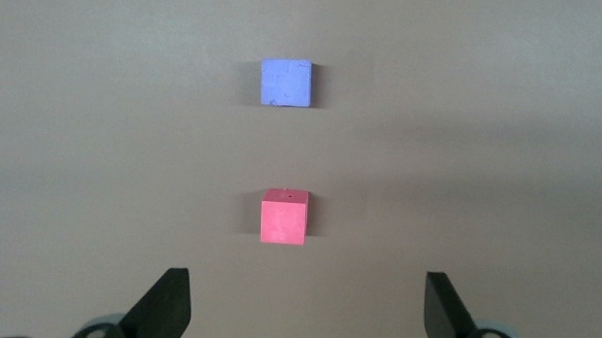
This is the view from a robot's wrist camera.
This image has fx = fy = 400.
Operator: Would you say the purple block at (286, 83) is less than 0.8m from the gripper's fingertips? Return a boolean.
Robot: True
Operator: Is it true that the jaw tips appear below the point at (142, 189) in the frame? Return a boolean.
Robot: True.
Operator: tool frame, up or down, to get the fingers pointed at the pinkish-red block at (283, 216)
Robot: Down.
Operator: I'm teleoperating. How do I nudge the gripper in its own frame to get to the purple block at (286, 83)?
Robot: 5cm left; 11cm up; 36cm forward.
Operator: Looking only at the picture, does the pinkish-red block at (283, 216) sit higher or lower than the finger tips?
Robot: Higher.
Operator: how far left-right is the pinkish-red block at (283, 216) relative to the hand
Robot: 6cm left.
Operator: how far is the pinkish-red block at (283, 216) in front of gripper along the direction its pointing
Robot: 37cm.
